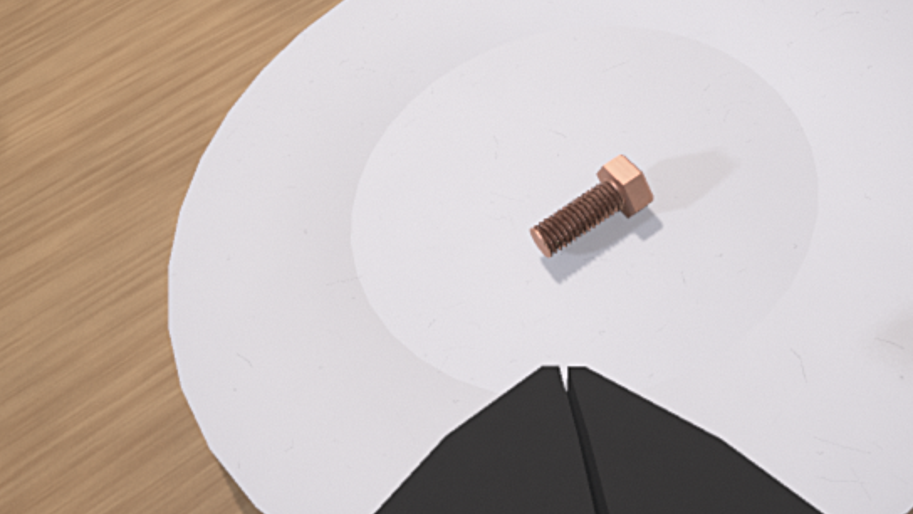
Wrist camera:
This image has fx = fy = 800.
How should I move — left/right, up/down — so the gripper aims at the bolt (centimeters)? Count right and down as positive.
[+1.3, -1.8]
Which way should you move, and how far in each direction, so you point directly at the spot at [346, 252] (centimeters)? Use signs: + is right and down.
[-5.8, +0.0]
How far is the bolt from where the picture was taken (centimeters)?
21.5
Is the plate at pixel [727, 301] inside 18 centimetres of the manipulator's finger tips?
Yes
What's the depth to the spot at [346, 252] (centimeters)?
23.5
